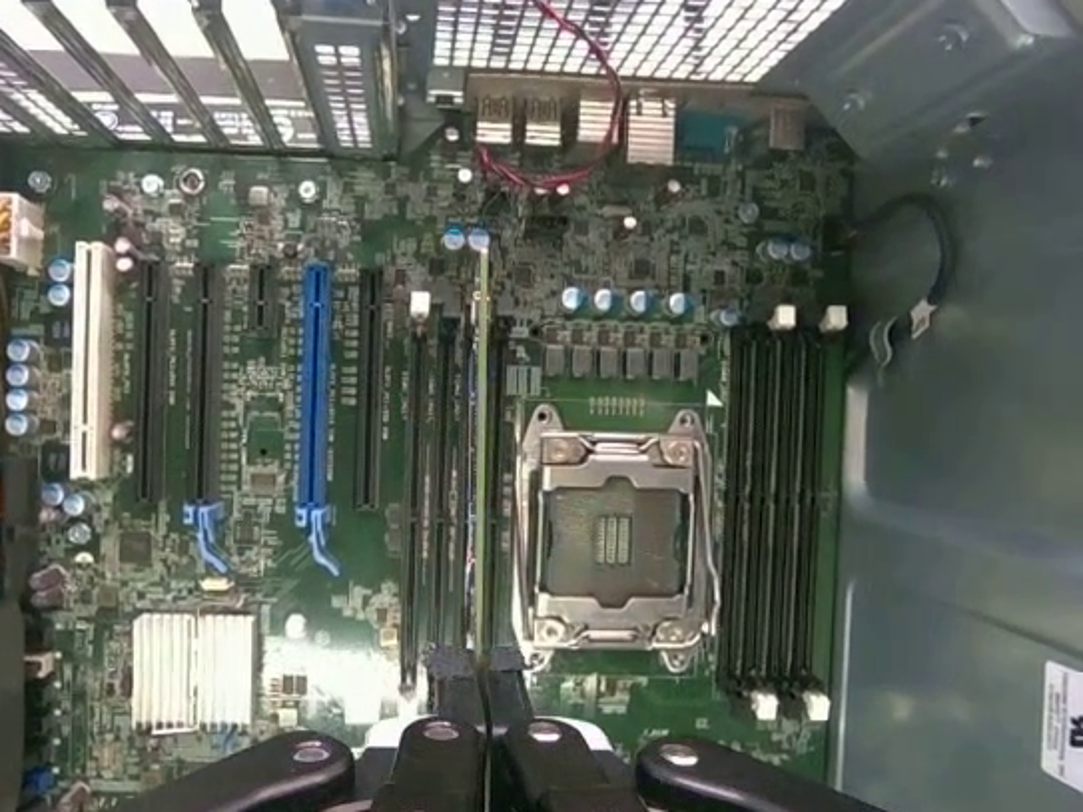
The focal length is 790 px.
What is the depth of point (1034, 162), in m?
0.214
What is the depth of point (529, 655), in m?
0.304
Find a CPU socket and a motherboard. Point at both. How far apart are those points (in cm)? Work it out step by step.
CPU socket: pixel (615, 567), depth: about 30.4 cm
Motherboard: pixel (358, 415), depth: about 29.9 cm
Difference in the image plane: about 11.5 cm
Depth difference = 30.4 - 29.9 = 0.5 cm
Distance = sqrt(difference in the image plane^2 + depth difference^2) = sqrt(11.5^2 + 0.5^2) = 11.5 cm
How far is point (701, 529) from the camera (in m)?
0.306
